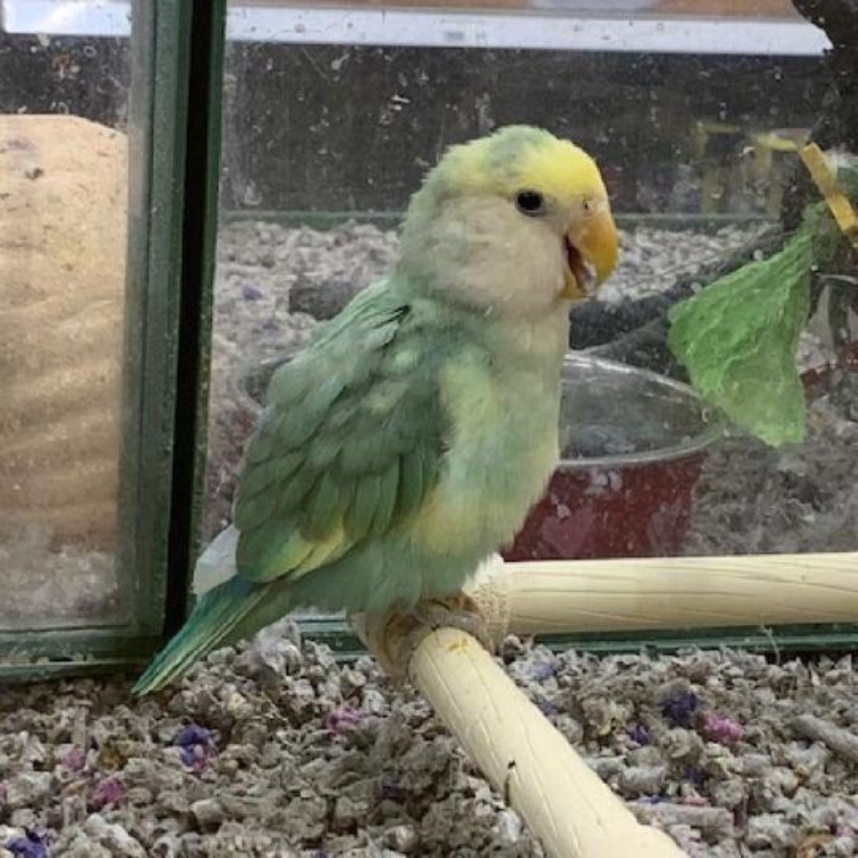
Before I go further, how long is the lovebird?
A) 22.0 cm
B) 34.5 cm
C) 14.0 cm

C) 14.0 cm

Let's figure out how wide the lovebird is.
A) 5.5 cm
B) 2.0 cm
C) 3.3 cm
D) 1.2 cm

A) 5.5 cm

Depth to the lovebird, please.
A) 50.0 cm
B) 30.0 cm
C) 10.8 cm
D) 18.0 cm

A) 50.0 cm

